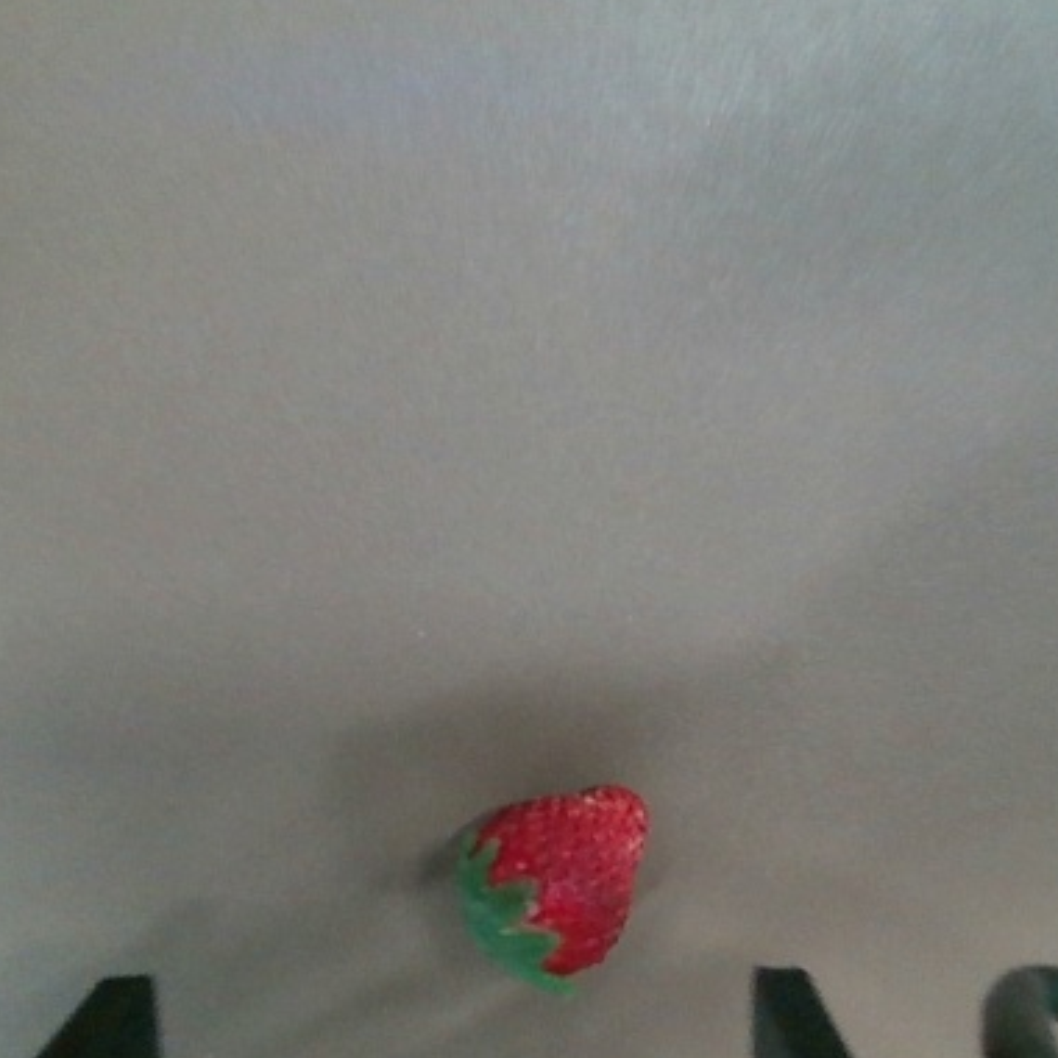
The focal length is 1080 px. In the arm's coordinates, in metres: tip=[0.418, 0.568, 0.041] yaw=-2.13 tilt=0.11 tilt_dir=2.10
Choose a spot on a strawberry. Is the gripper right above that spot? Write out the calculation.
Strawberry: pixel (549, 870)
Where the gripper would land: (471, 908)
Gap right in the picture ≈ 0.014 m
Gap up in the picture ≈ 0.008 m
Picture right, in the arm's axes = (cos(yaw), sin(yaw)) = (cos(-2.13), sin(-2.13)) = (-0.531, -0.848)
Picture up, in the arm's axes = (-sin(yaw), cos(yaw)) = (0.848, -0.531)
Move = gap right × picture right + gap up × picture up = 0.014 × (-0.531, -0.848) + 0.008 × (0.848, -0.531) = (-0.001, -0.016) m
Target = tip + move = (0.418, 0.568) + (-0.001, -0.016) = (0.417, 0.552) m
Distance to move = √((-0.001)² + (-0.016)²) = 0.016 m
Lined up (within 0.02 m)? 0.016 < 0.02, so yes
